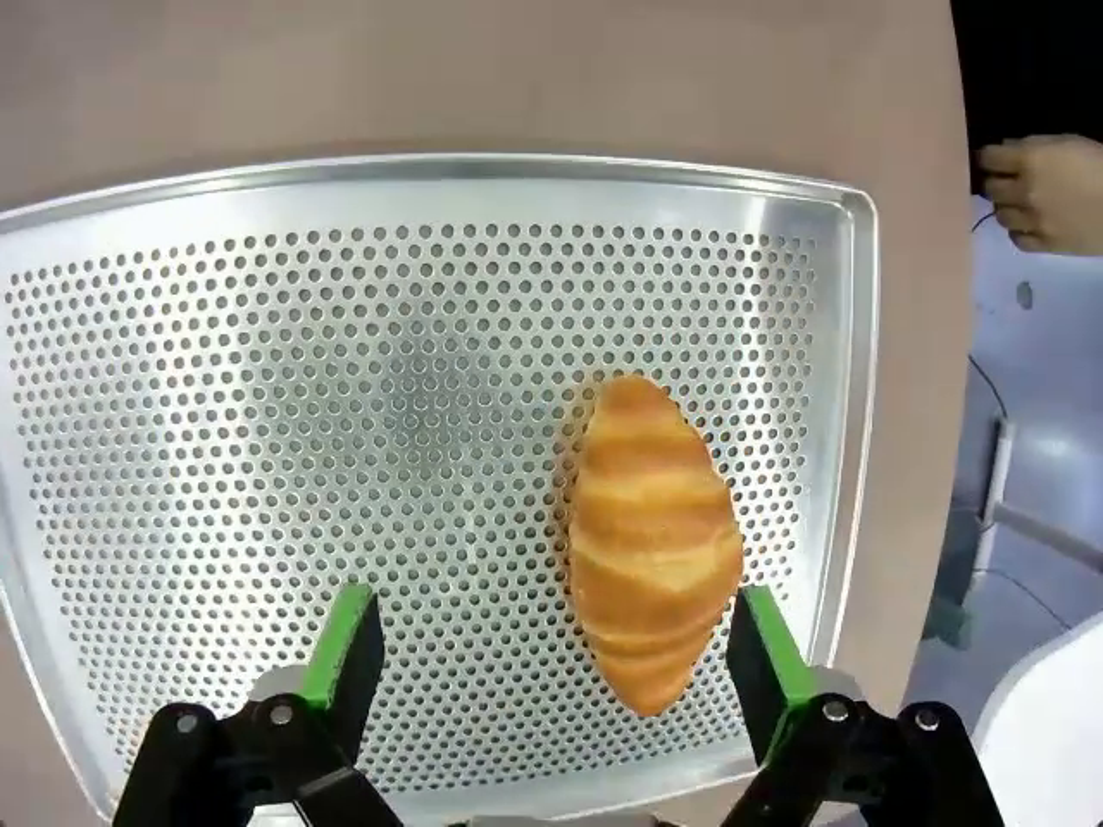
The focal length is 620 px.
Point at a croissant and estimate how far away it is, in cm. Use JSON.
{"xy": [650, 540], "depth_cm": 20.9}
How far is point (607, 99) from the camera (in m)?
0.219
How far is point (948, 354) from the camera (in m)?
0.279
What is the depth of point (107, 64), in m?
0.171
